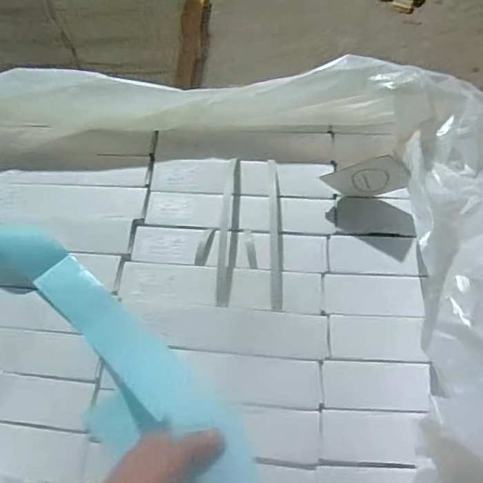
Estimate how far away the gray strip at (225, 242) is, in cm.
75.4
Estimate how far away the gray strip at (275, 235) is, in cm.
74.8
